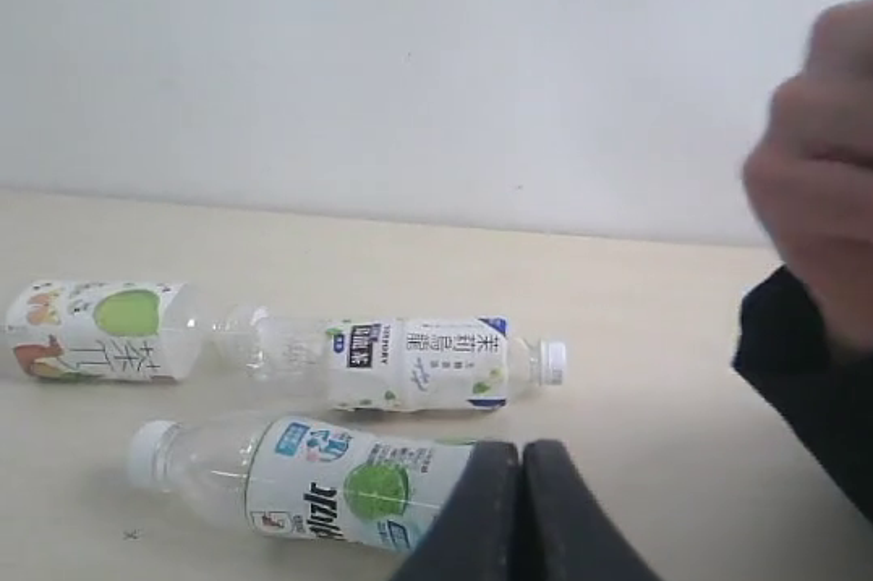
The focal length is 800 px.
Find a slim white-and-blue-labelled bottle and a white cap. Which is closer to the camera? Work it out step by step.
Slim white-and-blue-labelled bottle: at (397, 364), depth ≈ 52.2 cm
White cap: at (149, 437), depth ≈ 46.7 cm
Comparison: 46.7 < 52.2
Closer to the camera: white cap
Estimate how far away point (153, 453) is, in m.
0.46
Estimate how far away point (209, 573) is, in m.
0.45
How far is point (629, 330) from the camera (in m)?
0.63
